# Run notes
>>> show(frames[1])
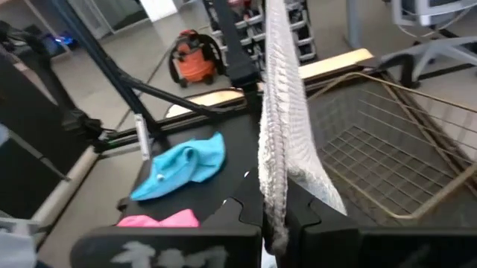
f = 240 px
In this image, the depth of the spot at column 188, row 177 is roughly 61.0 centimeters.
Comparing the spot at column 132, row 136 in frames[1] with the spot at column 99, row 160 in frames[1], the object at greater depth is the spot at column 99, row 160 in frames[1].
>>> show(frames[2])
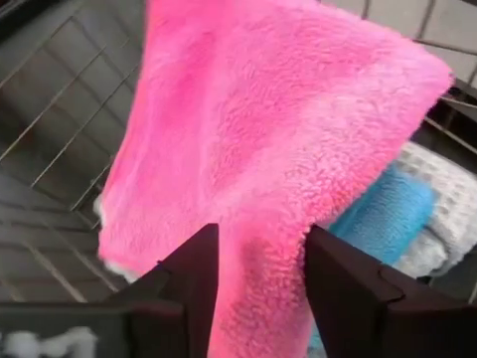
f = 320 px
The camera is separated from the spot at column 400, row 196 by 13.6 centimeters.
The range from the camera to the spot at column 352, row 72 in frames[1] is 69.9 centimeters.
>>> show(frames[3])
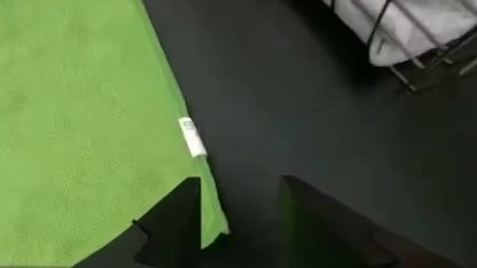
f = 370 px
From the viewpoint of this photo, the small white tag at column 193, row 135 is 20.0 centimeters away.
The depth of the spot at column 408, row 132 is 20.6 centimeters.
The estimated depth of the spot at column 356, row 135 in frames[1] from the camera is 55.0 centimeters.
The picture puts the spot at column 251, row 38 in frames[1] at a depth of 223.5 centimeters.
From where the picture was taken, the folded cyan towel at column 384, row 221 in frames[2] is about 13.3 centimeters away.
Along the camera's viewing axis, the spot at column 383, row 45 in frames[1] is 226.2 centimeters out.
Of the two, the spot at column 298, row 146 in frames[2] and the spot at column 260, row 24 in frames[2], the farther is the spot at column 260, row 24 in frames[2].
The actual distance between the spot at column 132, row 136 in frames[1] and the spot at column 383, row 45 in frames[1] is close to 240.0 centimeters.
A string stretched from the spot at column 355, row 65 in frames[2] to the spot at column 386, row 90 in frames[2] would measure 1.6 centimeters.
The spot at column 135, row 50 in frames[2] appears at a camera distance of 32.7 centimeters.
